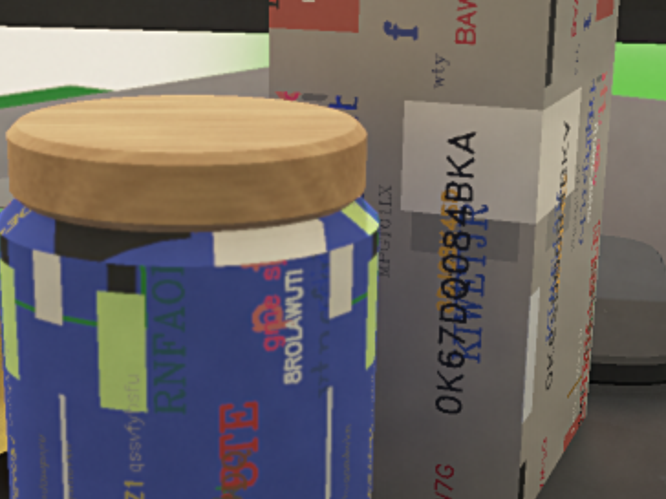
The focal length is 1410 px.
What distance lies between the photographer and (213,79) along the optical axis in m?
1.143

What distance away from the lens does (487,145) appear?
0.336 metres

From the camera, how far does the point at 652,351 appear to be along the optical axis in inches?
18.37

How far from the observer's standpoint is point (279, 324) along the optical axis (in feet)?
0.870

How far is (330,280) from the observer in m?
0.271

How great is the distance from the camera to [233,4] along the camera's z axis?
52.7cm

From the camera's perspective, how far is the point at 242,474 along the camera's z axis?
0.269 m

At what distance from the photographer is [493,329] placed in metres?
0.346
